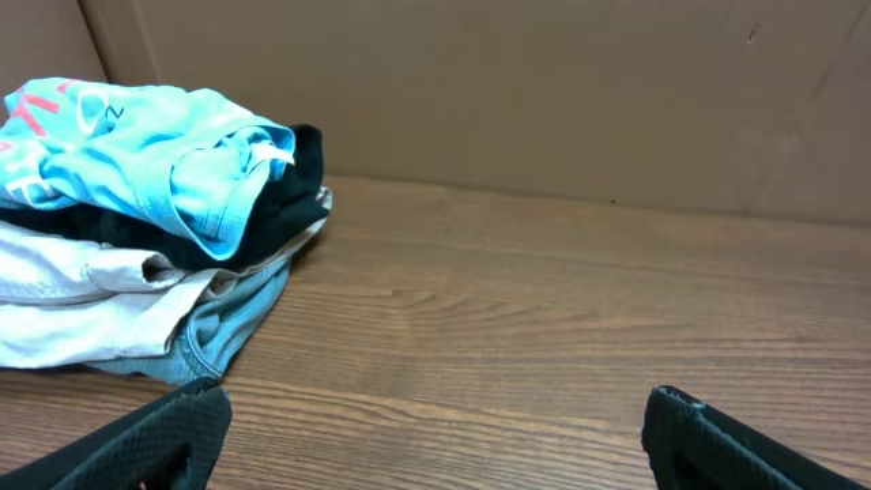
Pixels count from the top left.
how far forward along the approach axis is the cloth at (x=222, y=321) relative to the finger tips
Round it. 19 centimetres.
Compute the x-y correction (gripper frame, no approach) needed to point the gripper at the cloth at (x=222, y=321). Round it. 15 centimetres left / 12 centimetres down.
